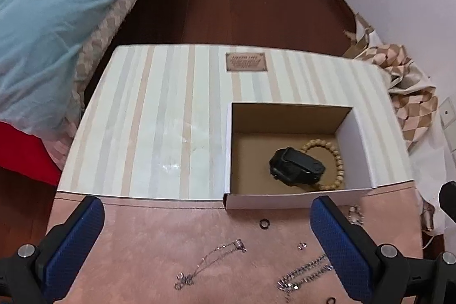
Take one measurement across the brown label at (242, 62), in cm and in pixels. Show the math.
Actual size ≈ 7.6 cm
Endpoints: (226, 62), (266, 62)
Size in pixels = 266 - 226 = 40 px
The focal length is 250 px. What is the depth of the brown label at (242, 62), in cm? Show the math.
Distance from the camera = focal length * actual size / size in pixels = 250 * 7.6 / 40 = 47.5 cm
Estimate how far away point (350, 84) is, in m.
0.419
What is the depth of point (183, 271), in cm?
27.0
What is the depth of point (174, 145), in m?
0.367
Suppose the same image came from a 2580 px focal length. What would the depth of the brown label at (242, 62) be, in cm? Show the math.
Distance from the camera = focal length * actual size / size in pixels = 2580 * 7.6 / 40 = 490.2 cm
